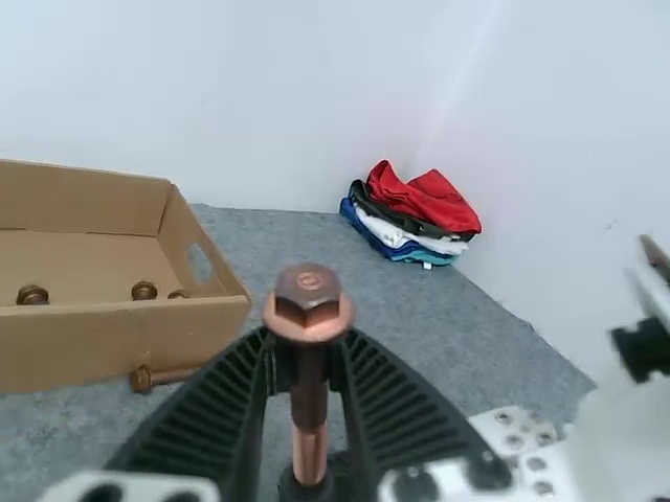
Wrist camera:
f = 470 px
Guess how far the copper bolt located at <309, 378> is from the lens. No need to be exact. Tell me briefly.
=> About 13 cm.
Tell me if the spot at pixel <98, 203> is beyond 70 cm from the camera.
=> No
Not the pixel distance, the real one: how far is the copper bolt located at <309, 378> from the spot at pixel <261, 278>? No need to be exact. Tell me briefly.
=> 40 cm or so.
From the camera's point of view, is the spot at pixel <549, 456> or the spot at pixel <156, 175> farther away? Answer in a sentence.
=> That's the spot at pixel <156, 175>.
